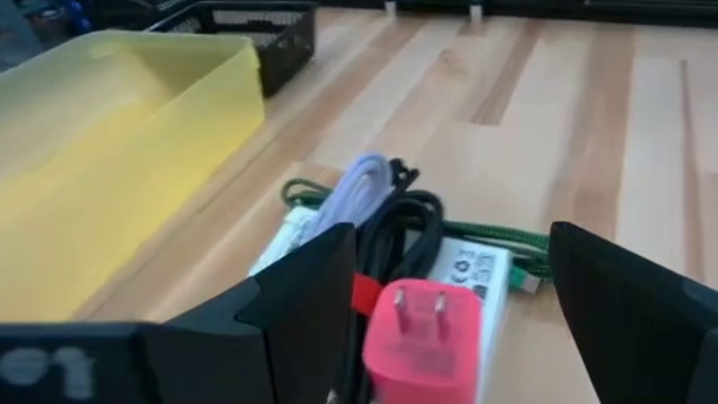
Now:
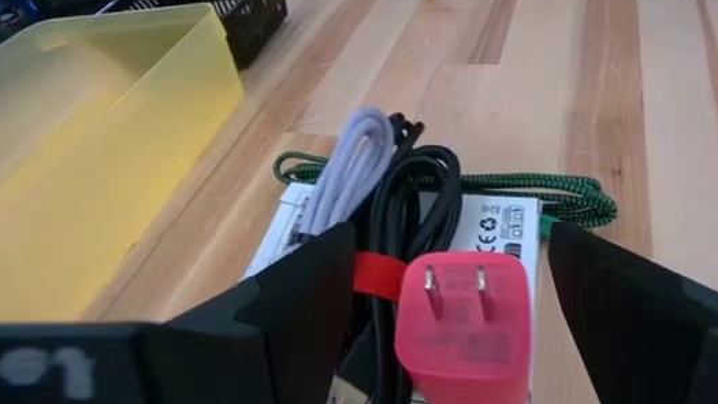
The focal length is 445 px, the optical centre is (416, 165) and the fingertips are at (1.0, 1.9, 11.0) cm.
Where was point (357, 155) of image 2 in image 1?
[357, 190]
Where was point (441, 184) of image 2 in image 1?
[425, 224]
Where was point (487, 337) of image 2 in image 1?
[439, 352]
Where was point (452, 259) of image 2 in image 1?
[422, 286]
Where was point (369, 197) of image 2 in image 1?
[362, 227]
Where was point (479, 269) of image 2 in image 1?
[440, 294]
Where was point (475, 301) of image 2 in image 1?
[433, 322]
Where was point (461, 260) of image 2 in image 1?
[430, 288]
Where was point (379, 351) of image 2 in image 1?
[350, 357]
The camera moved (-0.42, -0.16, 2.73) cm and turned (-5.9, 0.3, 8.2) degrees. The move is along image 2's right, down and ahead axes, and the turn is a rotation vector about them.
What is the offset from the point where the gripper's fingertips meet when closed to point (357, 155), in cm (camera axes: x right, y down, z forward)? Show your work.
Same point in image 1: (357, 190)
Lens distortion: small
Corrected for the turn = (357, 190) rotated by (5.9, -0.3, -8.2) degrees = (356, 153)
Shift in y = 153 − 155 = -2 px, too small to triangulate
Depth ≈ 15.6 cm
Right of the camera = (x − centre x) × depth ÷ focal length = (357 − 416) × 15.6 ÷ 445 = -2.1 cm
Down from the camera = (y − centre y) × depth ÷ focal length = (155 − 165) × 15.6 ÷ 445 = -0.4 cm
From the fingertips = (right, down, depth) − fingertips = (-2.1, -0.4, 15.6) − (1.0, 1.9, 11.0) = (-3.1, -2.3, 4.6) cm
Between the fingers? no
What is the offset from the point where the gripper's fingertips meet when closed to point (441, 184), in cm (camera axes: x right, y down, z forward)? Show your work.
Same point in image 1: (425, 224)
Lens distortion: small
Corrected for the turn = (425, 224) rotated by (5.9, -0.3, -8.2) degrees = (428, 176)
Shift in x = 428 − 441 = -13 px
Pixels from centre = 428 − 416 = 12 px
Depth = (focal length × move right − pixels from centre × move ahead) ÷ shift = (445 × (-0.42) − 12 × 2.73) ÷ (-13) = (-186.9 − 32.76) ÷ (-13) = -219.66 ÷ (-13) = 16.9 cm
Right of the camera = (x − centre x) × depth ÷ focal length = (441 − 416) × 16.9 ÷ 445 = 0.9 cm
Down from the camera = (y − centre y) × depth ÷ focal length = (184 − 165) × 16.9 ÷ 445 = 0.7 cm
From the fingertips = (right, down, depth) − fingertips = (0.9, 0.7, 16.9) − (1.0, 1.9, 11.0) = (-0.1, -1.2, 5.9) cm
Between the fingers? no
